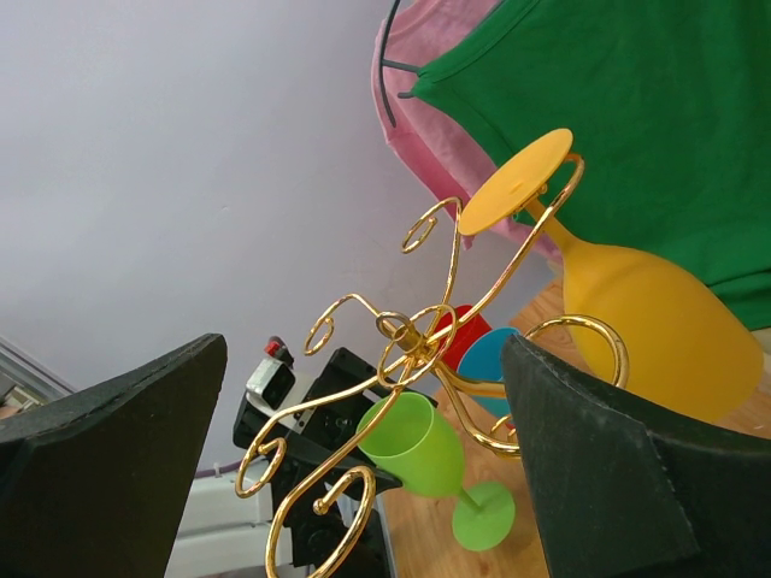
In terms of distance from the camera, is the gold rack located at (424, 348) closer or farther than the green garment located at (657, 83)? Closer.
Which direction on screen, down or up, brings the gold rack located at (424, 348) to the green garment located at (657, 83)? Up.
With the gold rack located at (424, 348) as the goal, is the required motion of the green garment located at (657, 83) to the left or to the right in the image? Left.
